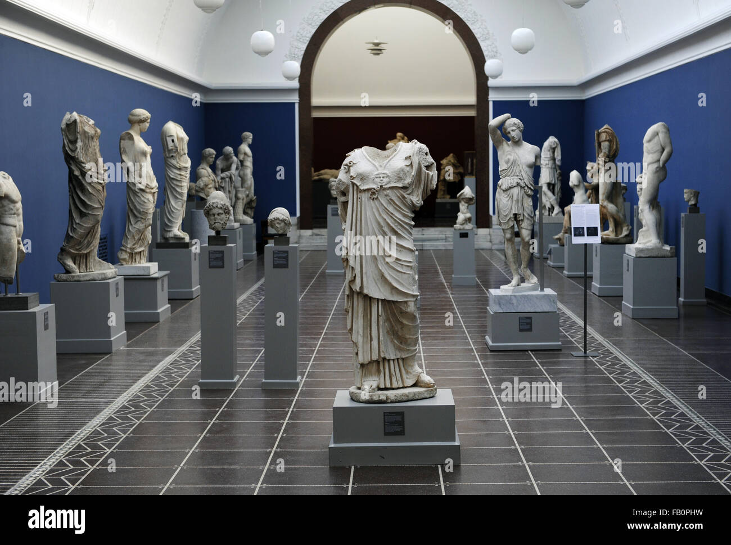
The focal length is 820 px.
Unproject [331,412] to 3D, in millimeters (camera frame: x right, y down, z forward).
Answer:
(-315, 1295, 7582)

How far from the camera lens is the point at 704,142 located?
14.0m

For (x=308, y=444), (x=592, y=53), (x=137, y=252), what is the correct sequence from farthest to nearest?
(x=592, y=53), (x=137, y=252), (x=308, y=444)

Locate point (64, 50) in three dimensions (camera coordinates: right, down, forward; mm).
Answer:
(-4762, -3504, 12969)

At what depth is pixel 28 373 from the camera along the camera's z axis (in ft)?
26.8

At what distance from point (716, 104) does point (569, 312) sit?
14.3 ft

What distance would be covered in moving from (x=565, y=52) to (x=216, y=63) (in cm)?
988

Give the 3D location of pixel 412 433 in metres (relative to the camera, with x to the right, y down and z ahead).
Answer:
(0.35, 1.20, 6.12)

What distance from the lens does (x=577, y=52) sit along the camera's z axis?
75.6 feet

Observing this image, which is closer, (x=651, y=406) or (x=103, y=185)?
(x=651, y=406)

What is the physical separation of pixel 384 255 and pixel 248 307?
25.5 feet

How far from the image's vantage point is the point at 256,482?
19.1 ft

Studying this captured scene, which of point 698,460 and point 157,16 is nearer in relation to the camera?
point 698,460

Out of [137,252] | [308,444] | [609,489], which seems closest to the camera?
[609,489]

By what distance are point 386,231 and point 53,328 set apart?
173 inches

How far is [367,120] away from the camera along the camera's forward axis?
3281 cm

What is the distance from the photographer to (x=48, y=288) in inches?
476

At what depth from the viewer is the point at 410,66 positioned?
105 feet

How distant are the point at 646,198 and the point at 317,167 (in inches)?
870

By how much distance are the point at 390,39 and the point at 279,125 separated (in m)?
9.82

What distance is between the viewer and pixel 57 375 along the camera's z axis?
903cm

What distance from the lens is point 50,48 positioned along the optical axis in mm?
12383
